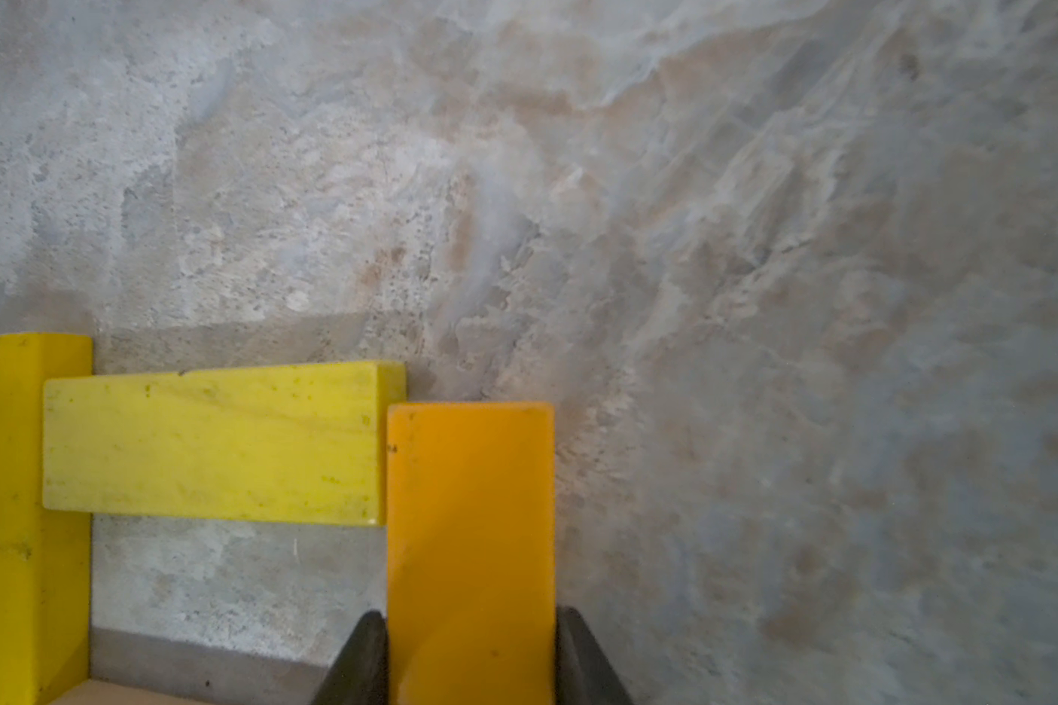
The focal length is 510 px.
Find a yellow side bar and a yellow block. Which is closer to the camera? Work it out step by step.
Yellow side bar: at (21, 549), depth ≈ 12.4 cm
Yellow block: at (473, 474), depth ≈ 8.3 cm
Comparison: 8.3 < 12.4
Closer to the camera: yellow block
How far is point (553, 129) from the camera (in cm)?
10.3
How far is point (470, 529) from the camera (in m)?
0.08
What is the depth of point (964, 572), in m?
0.08
